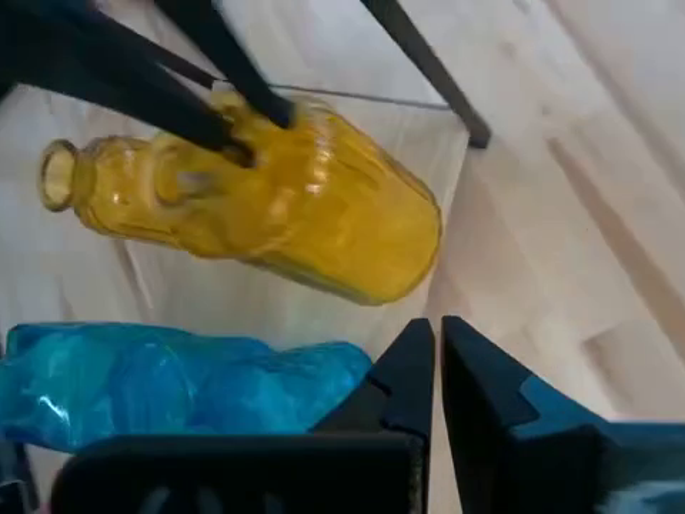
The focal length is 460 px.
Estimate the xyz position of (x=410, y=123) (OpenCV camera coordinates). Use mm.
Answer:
(40, -77, 265)

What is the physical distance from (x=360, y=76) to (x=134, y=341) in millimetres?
229

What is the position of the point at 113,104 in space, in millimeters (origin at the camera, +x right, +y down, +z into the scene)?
(-57, -38, 122)

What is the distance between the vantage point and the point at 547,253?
0.26 m

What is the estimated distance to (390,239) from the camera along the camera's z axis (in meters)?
0.19

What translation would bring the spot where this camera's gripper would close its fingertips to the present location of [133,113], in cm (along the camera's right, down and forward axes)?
(-7.6, -5.5, 1.7)

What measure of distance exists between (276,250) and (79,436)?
0.590 ft

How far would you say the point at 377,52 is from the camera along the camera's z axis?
32.9 cm

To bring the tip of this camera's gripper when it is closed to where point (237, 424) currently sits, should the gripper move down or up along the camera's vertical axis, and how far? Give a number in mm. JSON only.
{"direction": "down", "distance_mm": 54}

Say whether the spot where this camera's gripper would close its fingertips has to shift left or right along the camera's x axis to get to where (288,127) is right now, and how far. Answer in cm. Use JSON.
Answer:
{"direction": "left", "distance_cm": 3.8}

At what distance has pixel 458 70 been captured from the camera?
29.7cm

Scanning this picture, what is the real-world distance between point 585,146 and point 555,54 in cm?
6.0

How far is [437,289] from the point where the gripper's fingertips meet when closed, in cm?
19.5

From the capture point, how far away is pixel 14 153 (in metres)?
0.57

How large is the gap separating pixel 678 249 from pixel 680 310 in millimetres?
33

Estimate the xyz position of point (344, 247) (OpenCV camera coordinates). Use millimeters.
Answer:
(1, -3, 169)

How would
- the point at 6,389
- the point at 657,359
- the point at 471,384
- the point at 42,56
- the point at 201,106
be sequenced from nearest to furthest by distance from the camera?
the point at 471,384 → the point at 42,56 → the point at 201,106 → the point at 657,359 → the point at 6,389

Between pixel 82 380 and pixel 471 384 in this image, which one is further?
pixel 82 380

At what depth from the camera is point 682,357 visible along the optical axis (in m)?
0.23

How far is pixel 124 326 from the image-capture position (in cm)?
28.9

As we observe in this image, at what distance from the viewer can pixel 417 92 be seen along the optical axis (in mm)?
311

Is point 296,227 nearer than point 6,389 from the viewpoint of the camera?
Yes

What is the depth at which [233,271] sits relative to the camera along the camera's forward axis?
12.98 inches

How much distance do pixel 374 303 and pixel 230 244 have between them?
7.6 cm

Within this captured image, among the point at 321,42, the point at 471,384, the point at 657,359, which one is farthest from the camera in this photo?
the point at 321,42

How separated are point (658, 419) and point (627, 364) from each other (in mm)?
32

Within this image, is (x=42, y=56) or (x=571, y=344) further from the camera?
(x=571, y=344)
